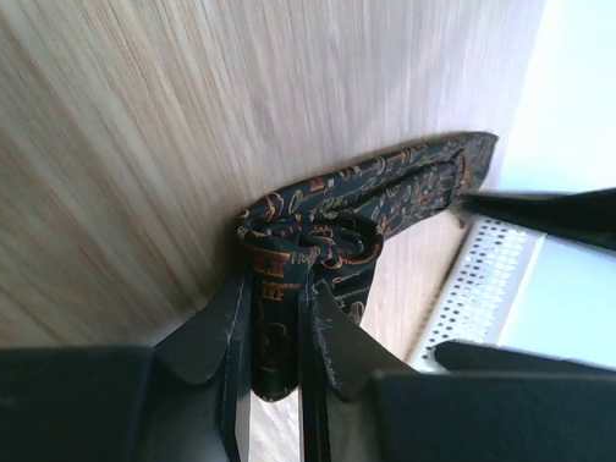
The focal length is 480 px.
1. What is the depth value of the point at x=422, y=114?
0.27 m
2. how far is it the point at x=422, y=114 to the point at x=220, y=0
0.19 m
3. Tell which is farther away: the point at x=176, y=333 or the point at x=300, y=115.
the point at x=300, y=115
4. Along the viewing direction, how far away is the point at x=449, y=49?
0.27 m
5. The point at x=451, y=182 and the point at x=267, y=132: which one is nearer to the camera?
the point at x=267, y=132
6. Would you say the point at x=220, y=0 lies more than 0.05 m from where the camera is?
yes
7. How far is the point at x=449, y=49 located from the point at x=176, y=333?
0.24 m
